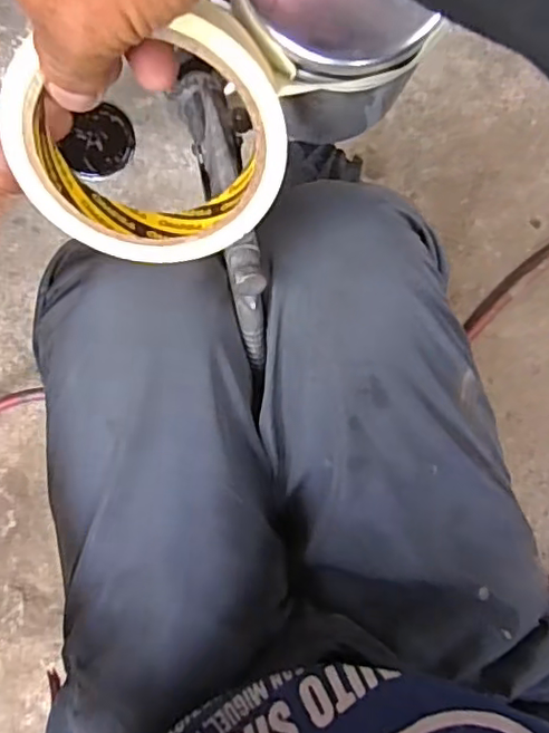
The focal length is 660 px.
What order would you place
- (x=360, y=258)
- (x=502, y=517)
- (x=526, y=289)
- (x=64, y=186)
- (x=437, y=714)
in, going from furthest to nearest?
(x=526, y=289) → (x=502, y=517) → (x=360, y=258) → (x=437, y=714) → (x=64, y=186)

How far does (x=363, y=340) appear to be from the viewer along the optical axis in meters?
0.335

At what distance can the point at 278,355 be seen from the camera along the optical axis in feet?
1.130

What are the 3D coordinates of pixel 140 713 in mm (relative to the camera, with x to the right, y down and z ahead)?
(-68, 174, 336)

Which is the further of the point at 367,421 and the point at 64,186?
the point at 367,421

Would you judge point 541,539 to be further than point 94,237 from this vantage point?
Yes

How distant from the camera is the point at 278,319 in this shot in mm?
340

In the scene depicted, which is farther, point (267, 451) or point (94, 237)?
point (267, 451)

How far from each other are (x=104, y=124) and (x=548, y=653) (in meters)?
0.635

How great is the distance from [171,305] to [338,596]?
0.197 meters

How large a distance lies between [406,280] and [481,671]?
21.6 cm

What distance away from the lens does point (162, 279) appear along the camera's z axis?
0.320m

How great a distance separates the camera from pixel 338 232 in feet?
1.094

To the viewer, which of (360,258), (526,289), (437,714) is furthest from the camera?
(526,289)

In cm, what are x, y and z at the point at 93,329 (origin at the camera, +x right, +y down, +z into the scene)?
(-9.0, -1.8, 33.1)

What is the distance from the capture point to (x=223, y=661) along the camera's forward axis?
1.124ft

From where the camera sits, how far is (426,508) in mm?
355

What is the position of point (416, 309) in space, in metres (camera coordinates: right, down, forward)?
(0.073, -0.029, 0.338)

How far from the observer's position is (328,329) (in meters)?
0.334

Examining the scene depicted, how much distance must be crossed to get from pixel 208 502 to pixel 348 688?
109 mm

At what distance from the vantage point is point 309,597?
1.329ft

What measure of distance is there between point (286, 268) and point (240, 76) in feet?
0.430

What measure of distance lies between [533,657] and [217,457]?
20.1 centimetres
